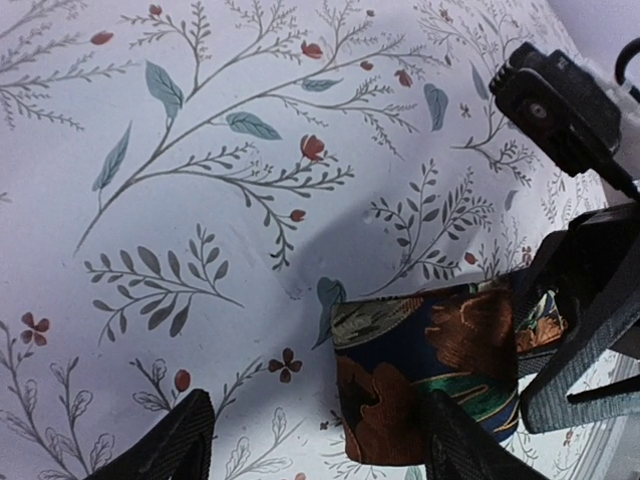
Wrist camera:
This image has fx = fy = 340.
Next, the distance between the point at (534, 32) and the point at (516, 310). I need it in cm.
35.1

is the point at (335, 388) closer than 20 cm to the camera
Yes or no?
Yes

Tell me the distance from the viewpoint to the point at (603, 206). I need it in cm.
29.4

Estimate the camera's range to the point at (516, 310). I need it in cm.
12.8

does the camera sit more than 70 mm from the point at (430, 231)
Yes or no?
Yes

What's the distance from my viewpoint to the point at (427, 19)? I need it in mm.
195

